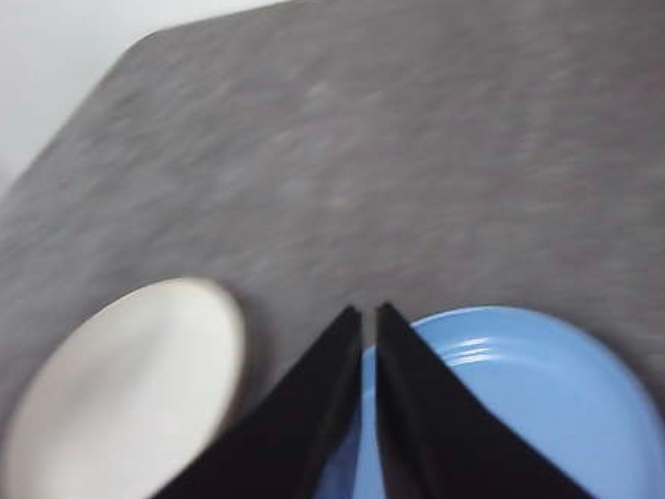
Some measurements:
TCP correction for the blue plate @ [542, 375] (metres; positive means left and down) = -0.099, 0.181
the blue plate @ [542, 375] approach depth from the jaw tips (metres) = 0.215
